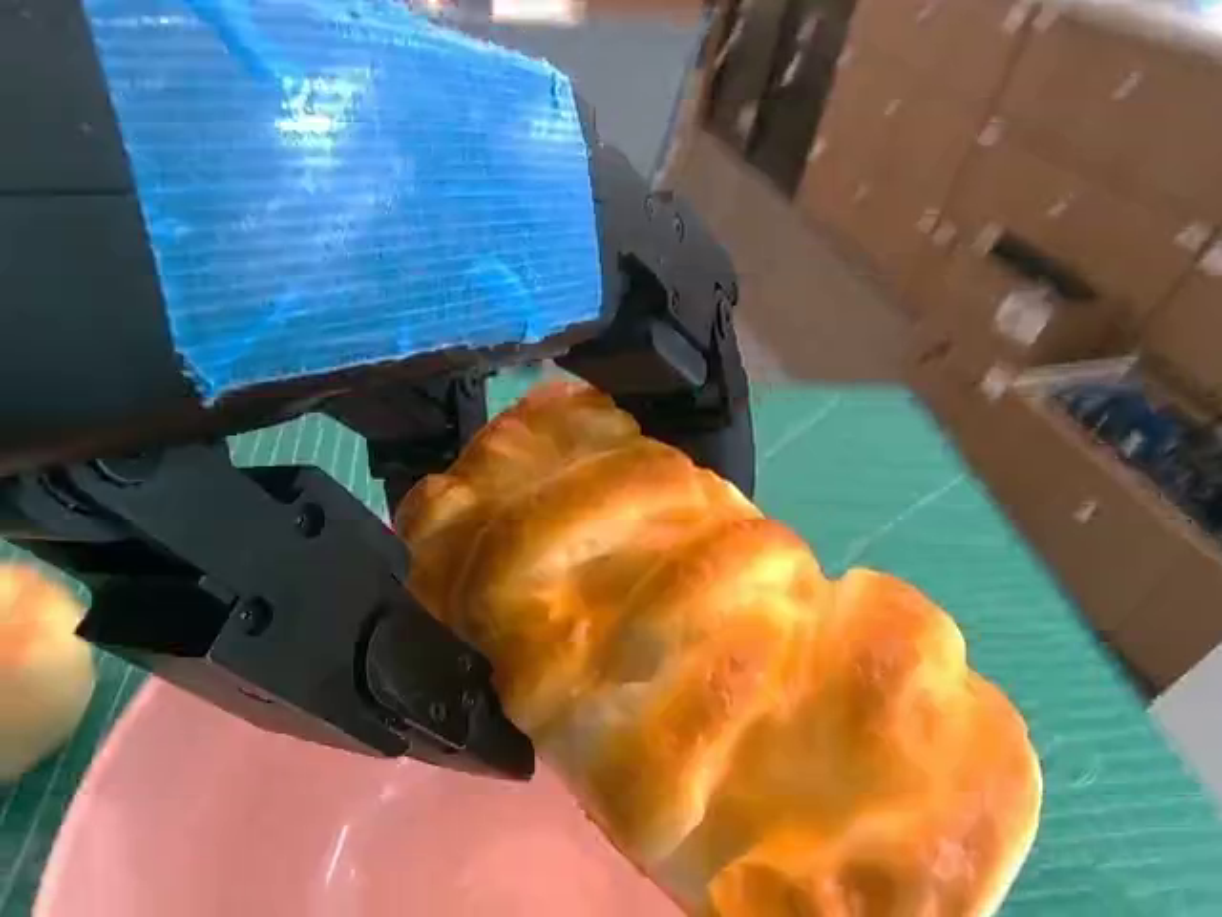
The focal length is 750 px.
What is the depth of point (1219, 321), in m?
1.413
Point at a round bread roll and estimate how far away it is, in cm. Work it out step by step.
Pixel: (44, 658)
Edges: (46, 577), (46, 753)
Size in pixels = 753 − 577 = 176 px
Actual size ≈ 5.8 cm
Distance = focal length × actual size ÷ size in pixels = 750 × 5.8 ÷ 176 = 24.7 cm
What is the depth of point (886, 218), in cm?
225.5
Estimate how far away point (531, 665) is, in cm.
10.8
